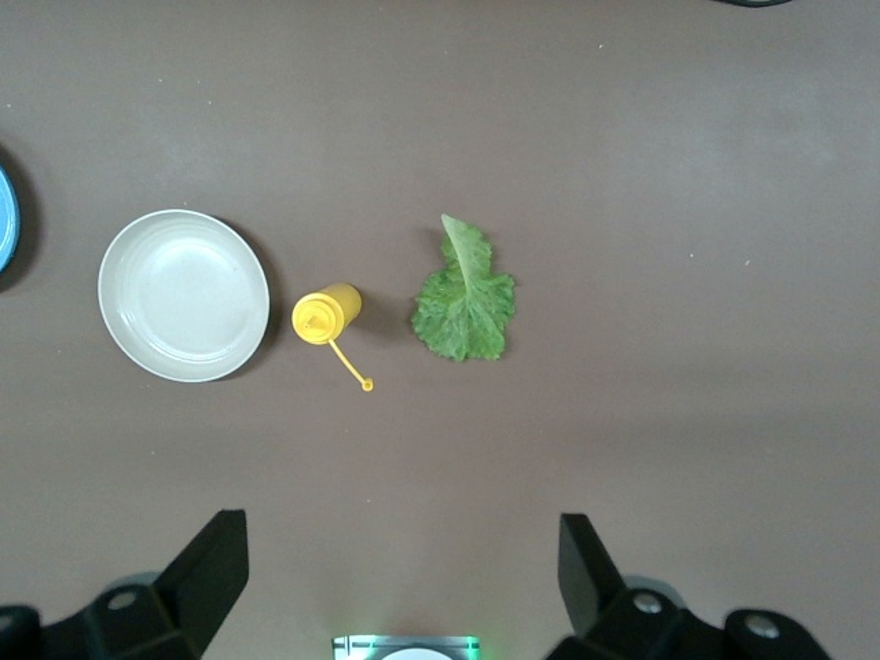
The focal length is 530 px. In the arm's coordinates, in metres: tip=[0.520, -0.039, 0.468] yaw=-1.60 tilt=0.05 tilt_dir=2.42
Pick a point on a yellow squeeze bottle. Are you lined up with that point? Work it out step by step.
Yellow squeeze bottle: pixel (322, 315)
Where the gripper would land: (443, 322)
Error right in the picture ≈ -0.105 m
Error up in the picture ≈ 0.026 m
Picture right, in the arm's axes = (cos(yaw), sin(yaw)) = (cos(-1.60), sin(-1.60)) = (-0.029, -1.000)
Picture up, in the arm's axes = (-sin(yaw), cos(yaw)) = (1.000, -0.029)
Move = error right · picture right + error up · picture up = -0.105 · (-0.029, -1.000) + 0.026 · (1.000, -0.029) = (0.029, 0.104) m
New position = tip + move = (0.520, -0.039) + (0.029, 0.104) = (0.549, 0.065) m
Distance to move = √(0.029² + 0.104²) = 0.108 m
Lined up (within 0.02 m)? 0.108 ≥ 0.02, so no
